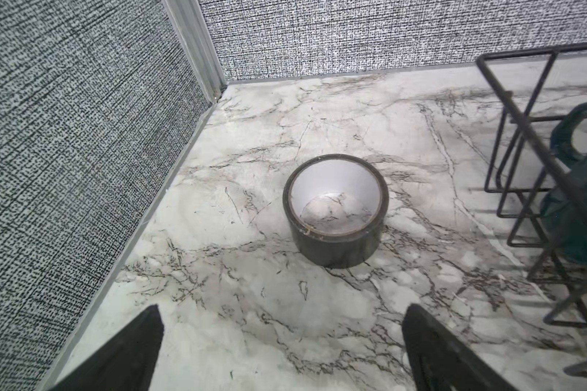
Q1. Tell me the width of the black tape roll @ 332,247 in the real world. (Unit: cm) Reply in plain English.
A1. About 8.7 centimeters across.

